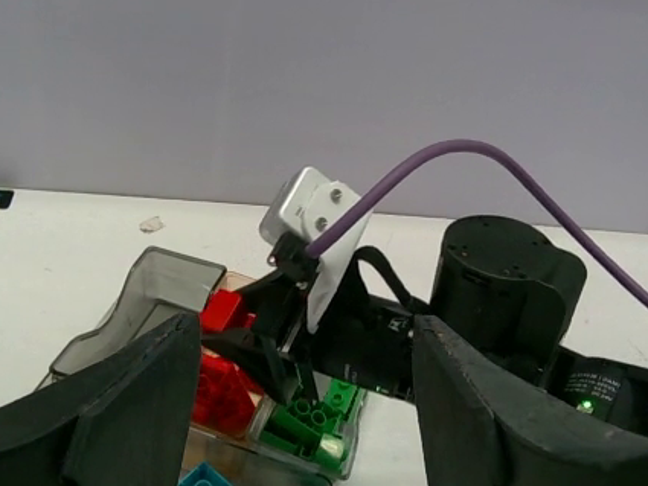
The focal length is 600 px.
how far the spot at 234,17 from the spot at 20,165
Report lengths in millimeters. Format: JSON
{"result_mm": 293}
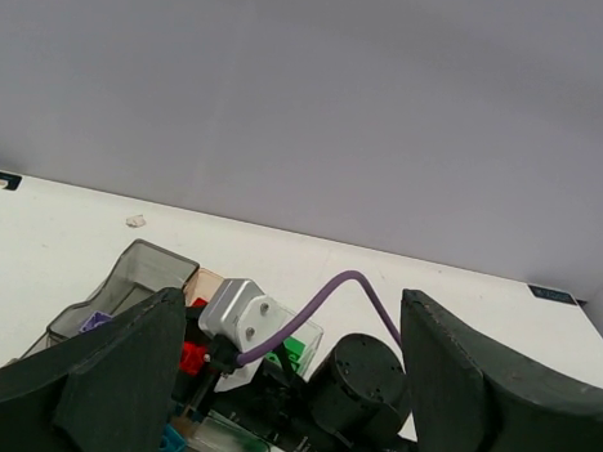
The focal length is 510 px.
how far the spot at 123,267 from the spot at 44,183
Report lengths in millimeters. Format: JSON
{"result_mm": 222}
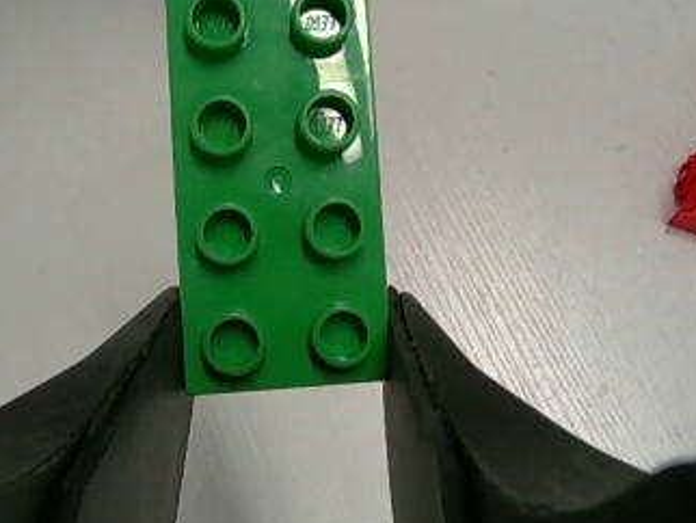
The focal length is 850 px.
how far the spot at 314,279 from the spot at 567,65
Report lengths in millimeters. Format: JSON
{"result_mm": 315}
